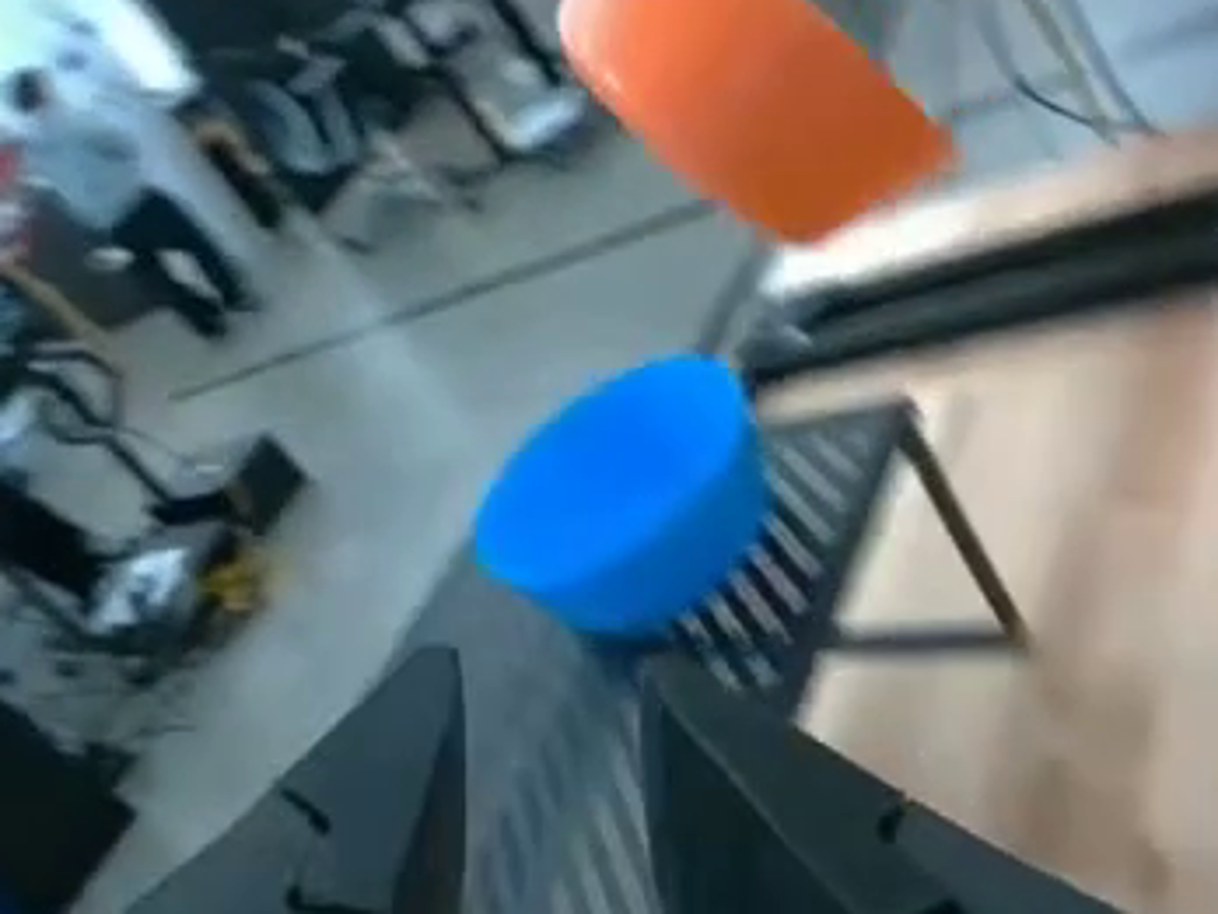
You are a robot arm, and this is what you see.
the blue bowl at (575, 516) camera range (mm): 468
the orange bowl at (747, 89) depth estimate (mm): 258
the blue bowl at (575, 516) span across (mm): 106
